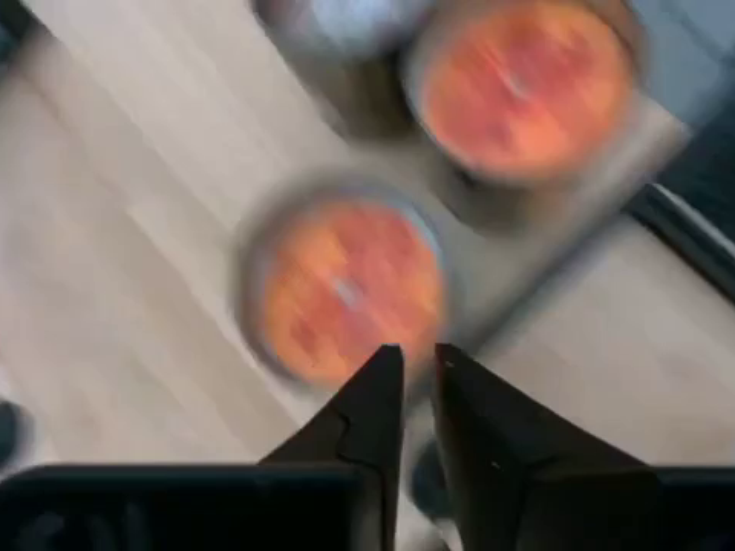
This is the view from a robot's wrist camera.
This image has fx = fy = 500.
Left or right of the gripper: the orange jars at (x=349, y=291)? The orange jars at (x=349, y=291)? left.
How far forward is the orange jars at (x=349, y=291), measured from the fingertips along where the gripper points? About 0.063 m.
